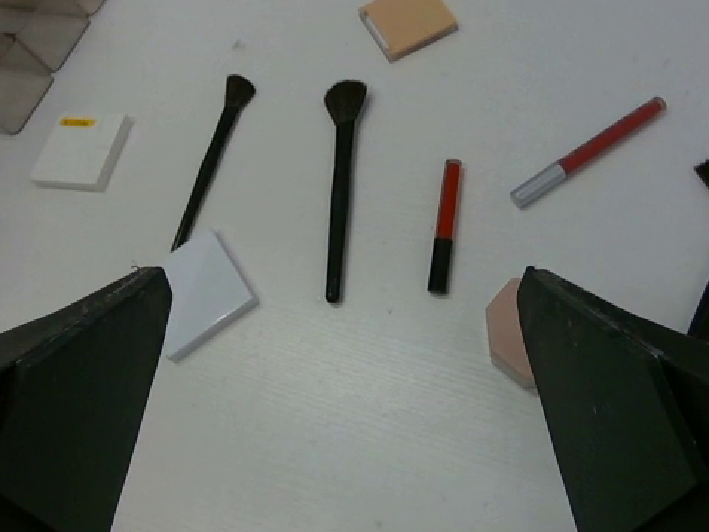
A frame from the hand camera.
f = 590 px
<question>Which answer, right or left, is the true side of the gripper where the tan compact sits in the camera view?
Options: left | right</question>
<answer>right</answer>
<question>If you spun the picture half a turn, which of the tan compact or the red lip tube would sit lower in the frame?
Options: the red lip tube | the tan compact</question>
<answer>the tan compact</answer>
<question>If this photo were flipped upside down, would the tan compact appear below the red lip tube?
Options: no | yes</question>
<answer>yes</answer>
